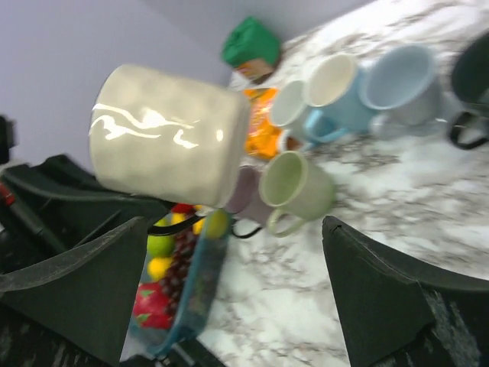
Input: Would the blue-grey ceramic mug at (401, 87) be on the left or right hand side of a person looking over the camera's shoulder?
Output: Right.
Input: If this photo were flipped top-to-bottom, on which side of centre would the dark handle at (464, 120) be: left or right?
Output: Right.
